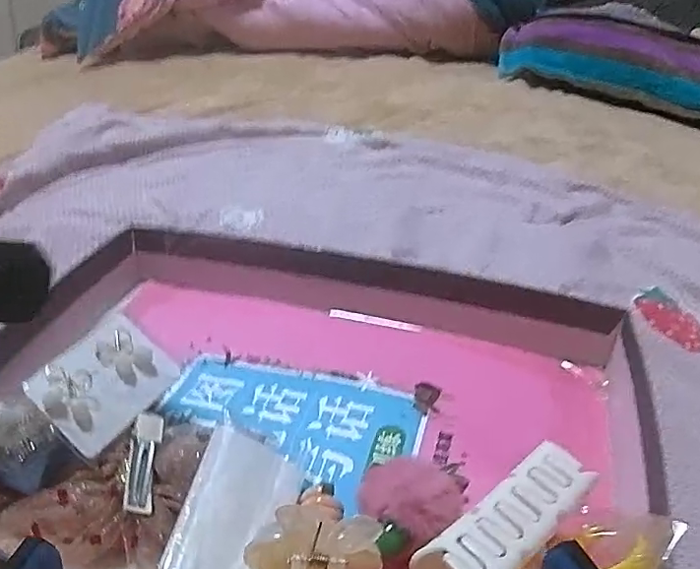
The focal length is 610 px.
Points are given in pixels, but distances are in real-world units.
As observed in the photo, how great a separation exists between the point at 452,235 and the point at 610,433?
0.20 metres

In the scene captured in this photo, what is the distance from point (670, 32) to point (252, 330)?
3.581 feet

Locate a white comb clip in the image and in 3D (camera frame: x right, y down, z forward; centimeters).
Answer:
(513, 517), at (5.5, 7.5, 18.4)

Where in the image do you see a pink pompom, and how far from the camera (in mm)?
[410,497], 196 mm

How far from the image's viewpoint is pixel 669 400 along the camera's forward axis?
0.29 m

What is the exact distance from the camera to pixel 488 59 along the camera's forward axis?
121.9 cm

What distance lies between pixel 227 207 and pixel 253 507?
297 mm

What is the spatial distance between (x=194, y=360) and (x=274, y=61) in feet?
3.10

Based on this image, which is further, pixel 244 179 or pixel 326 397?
pixel 244 179

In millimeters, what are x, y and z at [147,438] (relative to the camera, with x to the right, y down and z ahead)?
(-78, 58, 218)

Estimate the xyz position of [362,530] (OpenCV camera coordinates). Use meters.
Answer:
(0.005, 0.072, 0.169)

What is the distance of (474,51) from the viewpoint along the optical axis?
1209 millimetres

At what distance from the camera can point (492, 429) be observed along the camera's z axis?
0.894 ft

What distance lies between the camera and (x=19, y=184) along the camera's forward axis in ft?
1.58

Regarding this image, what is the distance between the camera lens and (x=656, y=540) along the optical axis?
0.575 feet

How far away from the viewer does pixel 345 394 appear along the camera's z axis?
28.4cm

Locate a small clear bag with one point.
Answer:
[222, 522]

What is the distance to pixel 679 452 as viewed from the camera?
258 mm

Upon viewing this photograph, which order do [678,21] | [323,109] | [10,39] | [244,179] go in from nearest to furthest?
[244,179] → [323,109] → [678,21] → [10,39]
